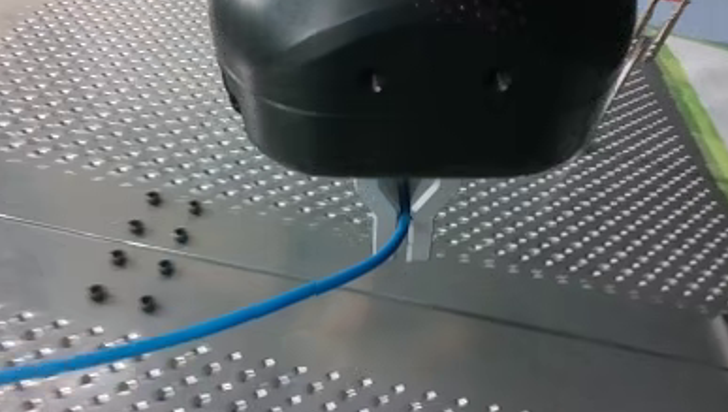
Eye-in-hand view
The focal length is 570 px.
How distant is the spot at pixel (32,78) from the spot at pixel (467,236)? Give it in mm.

391 millimetres.

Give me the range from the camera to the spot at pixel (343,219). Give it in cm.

44.3 centimetres.

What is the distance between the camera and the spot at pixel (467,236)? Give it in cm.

46.2 centimetres.

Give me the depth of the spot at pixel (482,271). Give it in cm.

43.5 centimetres.

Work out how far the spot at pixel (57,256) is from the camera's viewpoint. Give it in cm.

35.8 centimetres.

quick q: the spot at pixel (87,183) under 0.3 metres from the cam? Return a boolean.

False

